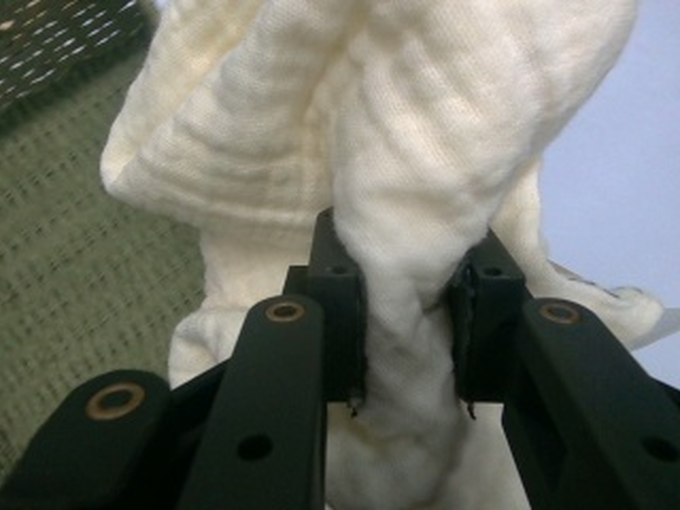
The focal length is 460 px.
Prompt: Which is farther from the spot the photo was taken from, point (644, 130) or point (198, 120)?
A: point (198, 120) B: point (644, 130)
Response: B

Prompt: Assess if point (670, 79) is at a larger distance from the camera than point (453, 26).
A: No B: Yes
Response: B

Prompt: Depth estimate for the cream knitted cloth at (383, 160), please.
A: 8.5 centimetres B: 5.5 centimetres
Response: A

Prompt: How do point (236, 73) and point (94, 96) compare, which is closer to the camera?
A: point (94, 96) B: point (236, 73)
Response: B

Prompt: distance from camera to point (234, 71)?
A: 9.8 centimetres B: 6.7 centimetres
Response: A

